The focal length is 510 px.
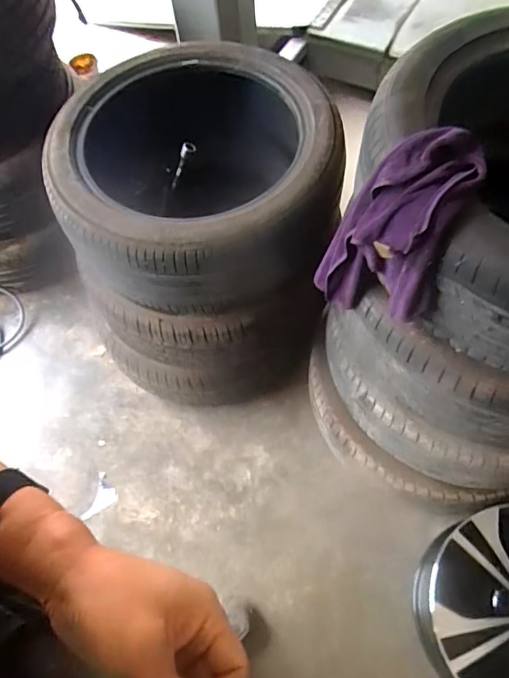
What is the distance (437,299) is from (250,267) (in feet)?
1.242

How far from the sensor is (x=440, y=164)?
0.646 m

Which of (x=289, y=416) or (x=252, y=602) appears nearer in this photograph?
(x=252, y=602)

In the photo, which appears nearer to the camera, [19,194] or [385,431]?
[385,431]

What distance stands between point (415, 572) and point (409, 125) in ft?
3.341

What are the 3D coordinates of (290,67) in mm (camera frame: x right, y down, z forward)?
(80, -608, 1136)

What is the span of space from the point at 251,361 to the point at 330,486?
0.404 m

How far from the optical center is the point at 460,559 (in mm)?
1105

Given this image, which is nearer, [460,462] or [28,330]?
[460,462]

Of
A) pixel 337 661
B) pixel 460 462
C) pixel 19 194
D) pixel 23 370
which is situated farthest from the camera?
pixel 23 370

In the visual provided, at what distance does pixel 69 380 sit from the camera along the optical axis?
1474 millimetres

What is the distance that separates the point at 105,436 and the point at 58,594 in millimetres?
1139

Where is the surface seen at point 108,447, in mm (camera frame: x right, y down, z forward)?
(-399, 296, 1388)

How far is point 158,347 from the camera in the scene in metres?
1.176

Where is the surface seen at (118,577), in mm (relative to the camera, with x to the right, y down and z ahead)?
(-80, 141, 299)

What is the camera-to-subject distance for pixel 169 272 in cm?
95.1

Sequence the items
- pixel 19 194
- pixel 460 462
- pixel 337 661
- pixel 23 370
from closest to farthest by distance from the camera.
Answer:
pixel 460 462 → pixel 337 661 → pixel 19 194 → pixel 23 370

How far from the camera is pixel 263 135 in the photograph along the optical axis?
132.0 centimetres

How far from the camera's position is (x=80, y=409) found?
1443mm

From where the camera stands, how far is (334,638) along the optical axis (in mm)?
1225

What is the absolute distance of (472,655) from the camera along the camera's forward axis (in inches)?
38.86

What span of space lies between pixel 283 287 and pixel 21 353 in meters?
0.921

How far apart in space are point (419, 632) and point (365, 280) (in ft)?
2.823
